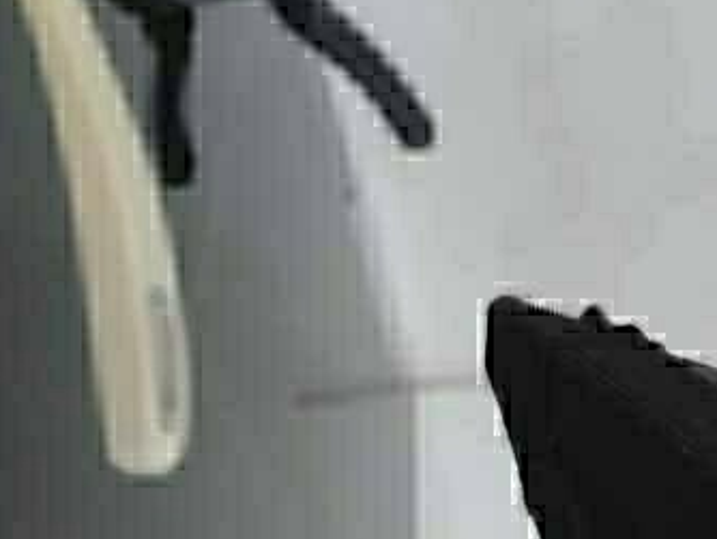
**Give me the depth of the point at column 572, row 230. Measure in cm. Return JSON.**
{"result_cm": 100.5}

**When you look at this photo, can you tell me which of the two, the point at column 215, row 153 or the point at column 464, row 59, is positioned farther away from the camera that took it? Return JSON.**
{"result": "point at column 464, row 59"}

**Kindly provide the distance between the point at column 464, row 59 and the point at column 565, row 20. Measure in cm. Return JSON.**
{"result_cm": 6.7}

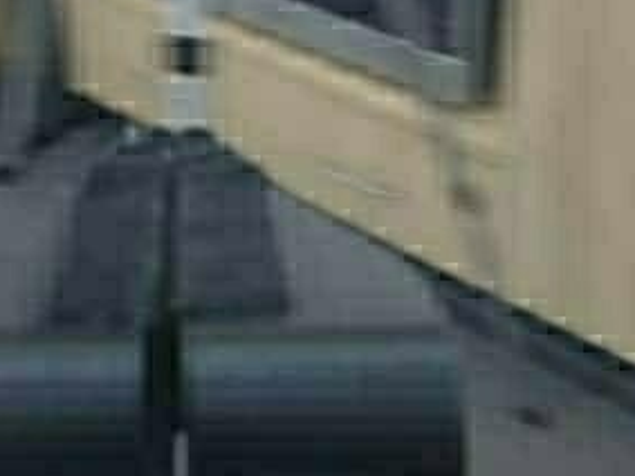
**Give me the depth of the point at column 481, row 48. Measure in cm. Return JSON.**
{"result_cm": 168.6}

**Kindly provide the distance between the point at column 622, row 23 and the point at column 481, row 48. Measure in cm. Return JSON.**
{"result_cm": 19.1}

